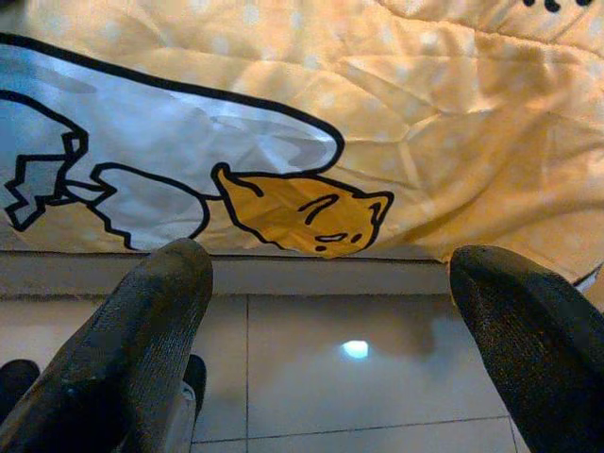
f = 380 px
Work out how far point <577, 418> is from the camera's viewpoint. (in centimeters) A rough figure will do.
About 6 centimeters
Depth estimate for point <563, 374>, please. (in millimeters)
About 63 millimeters
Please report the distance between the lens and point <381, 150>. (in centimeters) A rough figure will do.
About 26 centimeters
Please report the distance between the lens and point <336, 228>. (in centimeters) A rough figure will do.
About 32 centimeters
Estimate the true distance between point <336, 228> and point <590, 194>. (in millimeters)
About 177 millimeters
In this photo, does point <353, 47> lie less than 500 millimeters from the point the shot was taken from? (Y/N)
Y
